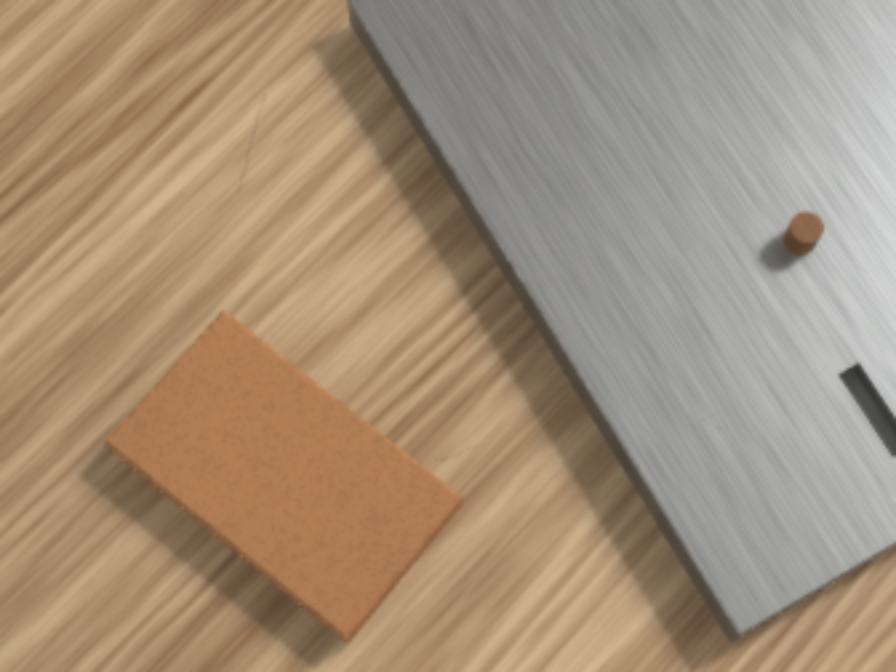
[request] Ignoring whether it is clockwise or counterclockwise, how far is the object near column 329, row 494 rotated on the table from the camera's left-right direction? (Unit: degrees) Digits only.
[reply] 39
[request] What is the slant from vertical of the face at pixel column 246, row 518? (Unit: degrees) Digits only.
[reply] 90
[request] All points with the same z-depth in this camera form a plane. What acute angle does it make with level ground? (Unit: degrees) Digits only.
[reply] 18
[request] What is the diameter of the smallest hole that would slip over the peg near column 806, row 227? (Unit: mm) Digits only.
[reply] 7
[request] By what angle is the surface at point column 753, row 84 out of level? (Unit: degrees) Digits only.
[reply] 0
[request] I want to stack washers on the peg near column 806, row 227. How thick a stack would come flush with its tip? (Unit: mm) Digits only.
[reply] 7
